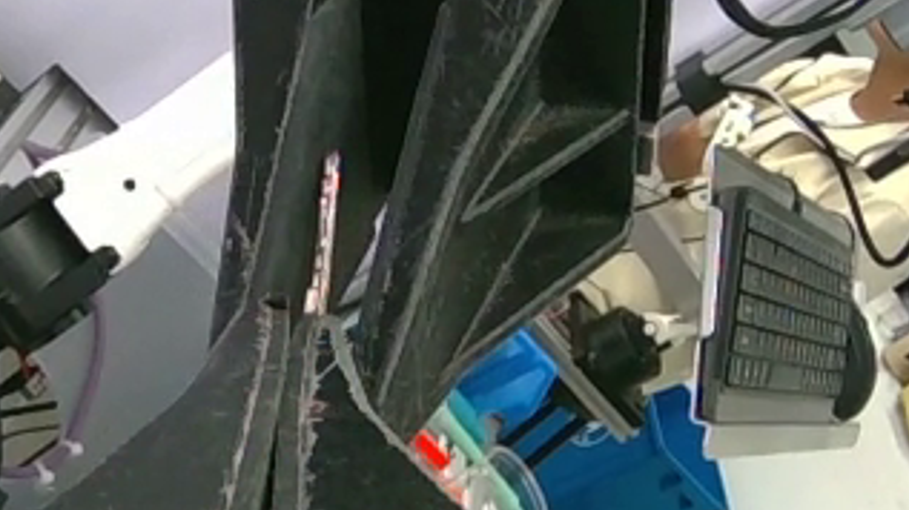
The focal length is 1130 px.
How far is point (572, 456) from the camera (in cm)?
273.6
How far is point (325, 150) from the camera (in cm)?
16.7
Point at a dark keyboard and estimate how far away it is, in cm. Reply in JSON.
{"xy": [784, 290], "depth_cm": 75.2}
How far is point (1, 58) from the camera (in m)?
0.88
